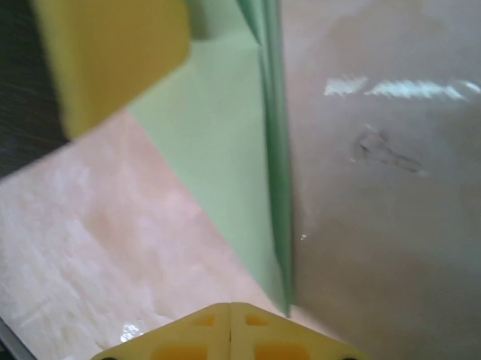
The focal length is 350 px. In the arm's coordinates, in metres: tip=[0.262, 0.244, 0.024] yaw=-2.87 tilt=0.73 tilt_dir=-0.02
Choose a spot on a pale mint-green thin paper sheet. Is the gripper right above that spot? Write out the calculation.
Pale mint-green thin paper sheet: pixel (201, 115)
Where the gripper would land: (264, 297)
Gap right in the image ≈ -0.022 m
Gap up in the image ≈ 0.052 m
Image right, in the arm's axes = (cos(yaw), sin(yaw)) = (cos(-2.87), sin(-2.87)) = (-0.963, -0.268)
Image up, in the arm's axes = (-sin(yaw), cos(yaw)) = (0.268, -0.963)
Move = gap right × image right + gap up × image up = -0.022 × (-0.963, -0.268) + 0.052 × (0.268, -0.963) = (0.035, -0.044) m
New position = tip + move = (0.262, 0.244) + (0.035, -0.044) = (0.297, 0.200) m
Length of the move = √(0.035² + (-0.044)²) = 0.056 m
Lined up (within 0.02 m)? 0.056 ≥ 0.02, so no
